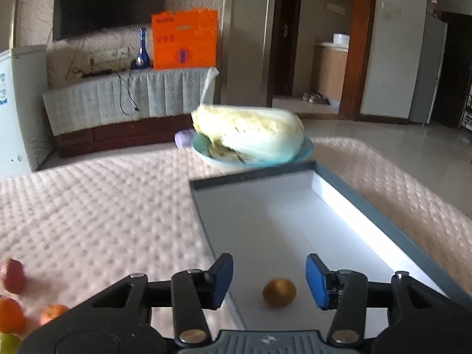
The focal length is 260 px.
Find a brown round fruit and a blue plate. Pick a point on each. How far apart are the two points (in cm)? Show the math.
Brown round fruit: at (279, 292), depth ~ 19.4 cm
Blue plate: at (305, 151), depth ~ 41.1 cm
Gap across the image ~ 15.8 cm
Depth gap = 41.1 - 19.4 = 21.7 cm
Distance = sqrt(gap across the image**2 + depth gap**2) = sqrt(15.8**2 + 21.7**2) = 26.8 cm
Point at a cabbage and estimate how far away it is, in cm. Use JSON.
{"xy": [250, 131], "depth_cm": 38.5}
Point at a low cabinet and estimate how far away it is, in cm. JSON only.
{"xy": [126, 100], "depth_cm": 136.5}
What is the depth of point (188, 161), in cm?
40.9
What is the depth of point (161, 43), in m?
1.267
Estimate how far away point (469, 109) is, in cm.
298.5
